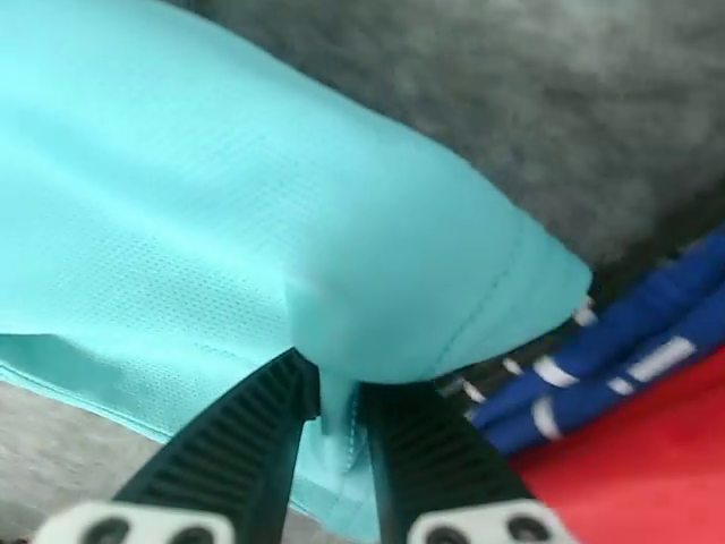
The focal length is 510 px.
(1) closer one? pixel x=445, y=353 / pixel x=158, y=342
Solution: pixel x=445, y=353
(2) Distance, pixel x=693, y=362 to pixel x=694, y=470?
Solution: 1.9 centimeters
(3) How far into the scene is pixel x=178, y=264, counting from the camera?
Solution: 12.3 centimeters
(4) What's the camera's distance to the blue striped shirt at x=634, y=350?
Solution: 10.5 centimeters
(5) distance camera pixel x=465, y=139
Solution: 10.9 centimeters
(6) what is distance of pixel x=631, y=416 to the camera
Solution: 10.0 centimeters
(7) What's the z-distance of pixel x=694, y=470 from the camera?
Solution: 9.2 centimeters
